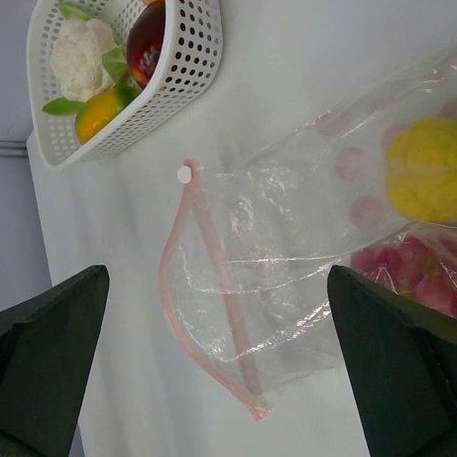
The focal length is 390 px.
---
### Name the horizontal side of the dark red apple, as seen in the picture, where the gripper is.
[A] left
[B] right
[B] right

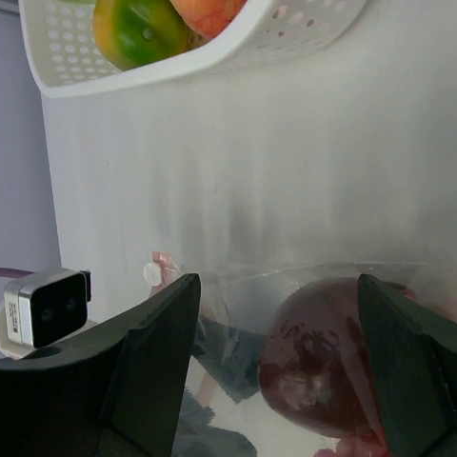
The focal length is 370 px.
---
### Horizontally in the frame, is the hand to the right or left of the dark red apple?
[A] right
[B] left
[B] left

